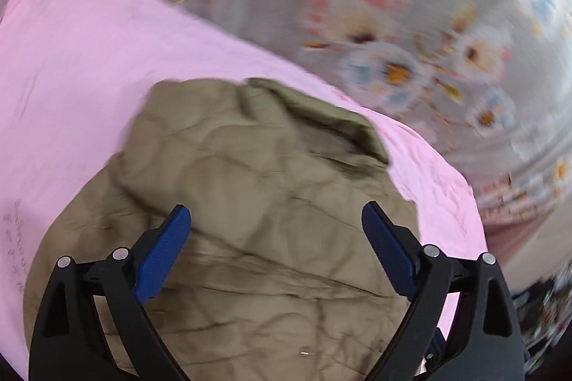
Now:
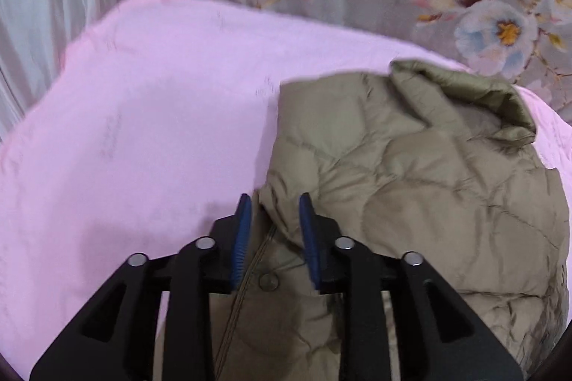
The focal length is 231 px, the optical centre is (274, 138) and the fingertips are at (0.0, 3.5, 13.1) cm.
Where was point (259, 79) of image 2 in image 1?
[143, 72]
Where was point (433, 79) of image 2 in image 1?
[284, 98]
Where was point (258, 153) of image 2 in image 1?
[122, 130]
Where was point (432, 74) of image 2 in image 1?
[282, 94]
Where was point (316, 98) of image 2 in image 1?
[176, 93]
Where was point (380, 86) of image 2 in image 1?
[232, 96]
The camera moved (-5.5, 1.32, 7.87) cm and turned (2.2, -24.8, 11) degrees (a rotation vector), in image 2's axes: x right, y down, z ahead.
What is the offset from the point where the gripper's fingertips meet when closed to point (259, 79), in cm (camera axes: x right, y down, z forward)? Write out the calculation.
Same point in image 1: (143, 72)
Lens distortion: too large to triangulate
Depth by eye ≈ 31.2 cm
Right of the camera ≈ -2.0 cm
Down from the camera ≈ -8.2 cm
Offset = (right, down, depth) - fingertips = (-2.0, -8.2, 31.2) - (0.0, 3.5, 13.1) = (-2.0, -11.7, 18.1) cm
If I closed now, would that point be between the fingertips? no
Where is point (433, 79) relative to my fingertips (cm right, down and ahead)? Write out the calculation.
Same point in image 1: (284, 98)
Lens distortion: too large to triangulate
Depth by eye ≈ 23.2 cm
Right of the camera ≈ 20.0 cm
Down from the camera ≈ -7.5 cm
Offset = (right, down, depth) - fingertips = (20.0, -7.5, 23.2) - (0.0, 3.5, 13.1) = (20.0, -11.0, 10.1) cm
If I closed now, would that point be between the fingertips? no
